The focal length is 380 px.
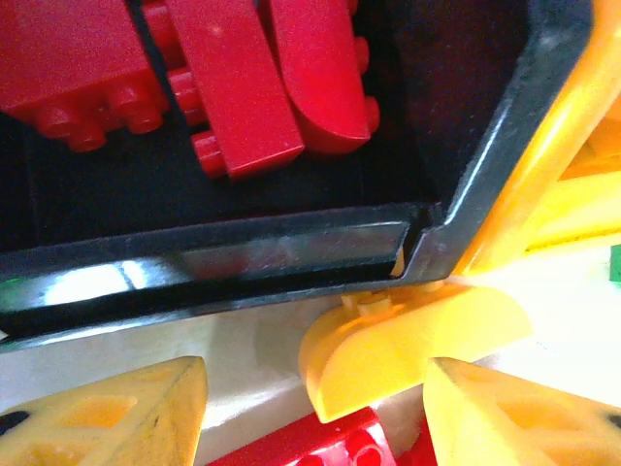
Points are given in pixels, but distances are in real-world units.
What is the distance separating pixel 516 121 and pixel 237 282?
64 millimetres

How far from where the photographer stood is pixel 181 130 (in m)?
0.115

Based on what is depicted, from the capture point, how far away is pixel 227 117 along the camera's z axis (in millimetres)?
87

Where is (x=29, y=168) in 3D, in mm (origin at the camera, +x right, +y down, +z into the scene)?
(-79, -18, 106)

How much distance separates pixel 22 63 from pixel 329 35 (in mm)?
67

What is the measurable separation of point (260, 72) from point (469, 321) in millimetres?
83

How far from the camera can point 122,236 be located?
7.4cm

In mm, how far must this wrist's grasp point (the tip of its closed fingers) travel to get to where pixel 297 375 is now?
34

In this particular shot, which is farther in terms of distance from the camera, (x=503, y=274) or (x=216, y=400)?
(x=503, y=274)

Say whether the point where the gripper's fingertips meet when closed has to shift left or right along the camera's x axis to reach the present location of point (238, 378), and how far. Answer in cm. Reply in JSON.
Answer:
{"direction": "left", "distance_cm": 2.4}

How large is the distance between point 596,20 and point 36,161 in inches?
5.12

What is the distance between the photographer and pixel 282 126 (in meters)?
0.090

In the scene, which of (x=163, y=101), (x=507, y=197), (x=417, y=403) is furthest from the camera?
(x=417, y=403)

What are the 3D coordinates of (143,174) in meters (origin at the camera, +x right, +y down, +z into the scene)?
(-0.050, -0.017, 0.113)

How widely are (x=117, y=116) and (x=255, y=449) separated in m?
0.103

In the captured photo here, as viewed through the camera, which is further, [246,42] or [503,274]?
[503,274]

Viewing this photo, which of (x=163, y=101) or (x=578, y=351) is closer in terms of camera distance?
(x=163, y=101)

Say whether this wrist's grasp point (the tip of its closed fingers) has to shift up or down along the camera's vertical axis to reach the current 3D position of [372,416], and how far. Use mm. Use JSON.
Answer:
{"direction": "down", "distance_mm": 24}

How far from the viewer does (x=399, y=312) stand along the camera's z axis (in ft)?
0.326

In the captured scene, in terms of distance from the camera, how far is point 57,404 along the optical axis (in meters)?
0.067

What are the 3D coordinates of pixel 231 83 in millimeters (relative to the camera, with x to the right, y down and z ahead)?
(-18, -34, 87)

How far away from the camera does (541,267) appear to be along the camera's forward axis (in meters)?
0.142

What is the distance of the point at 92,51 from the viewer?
3.23 inches

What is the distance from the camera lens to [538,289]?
0.465ft

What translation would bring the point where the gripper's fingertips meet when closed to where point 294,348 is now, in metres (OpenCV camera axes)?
(-0.006, 0.008, 0.029)

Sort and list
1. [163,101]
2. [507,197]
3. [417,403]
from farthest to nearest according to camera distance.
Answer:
[417,403] → [163,101] → [507,197]

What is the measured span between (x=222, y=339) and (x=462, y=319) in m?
0.071
